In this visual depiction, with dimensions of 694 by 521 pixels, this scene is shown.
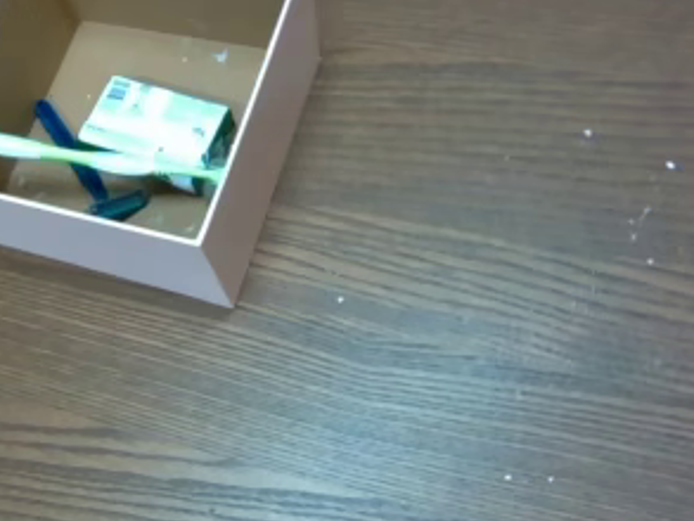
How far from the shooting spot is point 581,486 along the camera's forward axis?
1.390ft

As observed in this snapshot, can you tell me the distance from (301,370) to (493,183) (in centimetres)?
16.2

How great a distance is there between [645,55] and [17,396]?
440 mm

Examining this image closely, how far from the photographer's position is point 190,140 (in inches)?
18.63

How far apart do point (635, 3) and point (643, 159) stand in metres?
0.11

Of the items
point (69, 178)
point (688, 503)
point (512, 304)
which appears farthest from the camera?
point (69, 178)

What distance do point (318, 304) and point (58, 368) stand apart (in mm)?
166

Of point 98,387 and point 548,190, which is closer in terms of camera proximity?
point 98,387

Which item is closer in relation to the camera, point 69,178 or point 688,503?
point 688,503

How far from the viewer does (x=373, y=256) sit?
1.558ft

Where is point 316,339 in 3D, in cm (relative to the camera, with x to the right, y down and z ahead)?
(-1.9, 4.7, 45.6)

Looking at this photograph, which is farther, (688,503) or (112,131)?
(112,131)

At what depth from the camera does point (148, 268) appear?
432 millimetres

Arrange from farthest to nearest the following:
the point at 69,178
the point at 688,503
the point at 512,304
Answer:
the point at 69,178 → the point at 512,304 → the point at 688,503

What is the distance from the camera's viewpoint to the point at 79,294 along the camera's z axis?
1.541ft

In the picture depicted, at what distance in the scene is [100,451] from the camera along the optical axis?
432 mm

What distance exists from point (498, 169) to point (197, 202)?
185 millimetres

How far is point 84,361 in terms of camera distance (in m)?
0.45

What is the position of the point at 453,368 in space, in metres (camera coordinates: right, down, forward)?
(0.057, 0.060, 0.448)

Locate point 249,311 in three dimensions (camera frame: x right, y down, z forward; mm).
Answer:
(-59, 31, 463)

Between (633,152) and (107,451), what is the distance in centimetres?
35.6

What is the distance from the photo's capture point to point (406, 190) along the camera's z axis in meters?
0.49

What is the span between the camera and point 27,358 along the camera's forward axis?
45.4cm
